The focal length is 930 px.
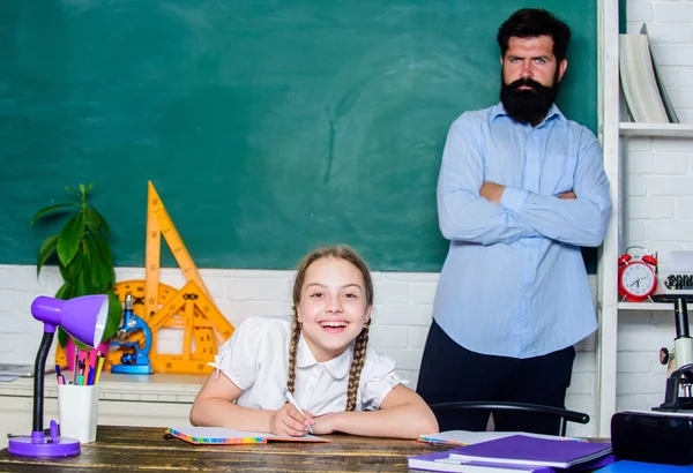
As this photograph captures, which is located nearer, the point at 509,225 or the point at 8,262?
the point at 509,225

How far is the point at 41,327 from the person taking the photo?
11.3ft

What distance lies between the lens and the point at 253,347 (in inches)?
82.7

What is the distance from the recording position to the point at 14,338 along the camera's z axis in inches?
137

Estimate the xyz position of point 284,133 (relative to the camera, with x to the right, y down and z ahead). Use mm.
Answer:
(-226, -378, 3395)

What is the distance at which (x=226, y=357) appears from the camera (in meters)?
2.07

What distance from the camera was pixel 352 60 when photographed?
11.1 feet

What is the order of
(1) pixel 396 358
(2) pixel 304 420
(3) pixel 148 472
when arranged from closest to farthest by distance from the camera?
1. (3) pixel 148 472
2. (2) pixel 304 420
3. (1) pixel 396 358

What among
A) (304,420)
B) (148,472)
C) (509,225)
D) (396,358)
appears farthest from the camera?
(396,358)

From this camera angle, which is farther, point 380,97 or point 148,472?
point 380,97

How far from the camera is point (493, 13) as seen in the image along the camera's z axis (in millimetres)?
3344

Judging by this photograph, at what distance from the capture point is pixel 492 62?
3.33 metres

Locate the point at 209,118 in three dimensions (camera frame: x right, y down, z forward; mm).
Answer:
(-506, -437, 3426)

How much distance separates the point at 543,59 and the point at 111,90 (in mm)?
1584

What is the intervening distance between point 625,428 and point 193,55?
97.0 inches

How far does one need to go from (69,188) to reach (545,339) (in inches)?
70.0

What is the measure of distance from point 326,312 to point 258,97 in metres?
1.57

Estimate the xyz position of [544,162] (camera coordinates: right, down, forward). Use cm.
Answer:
(64, -24, 301)

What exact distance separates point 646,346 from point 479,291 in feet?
2.55

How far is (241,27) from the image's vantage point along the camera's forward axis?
11.2 feet

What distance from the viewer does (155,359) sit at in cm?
335

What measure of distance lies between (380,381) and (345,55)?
1636 millimetres

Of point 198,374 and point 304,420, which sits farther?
point 198,374
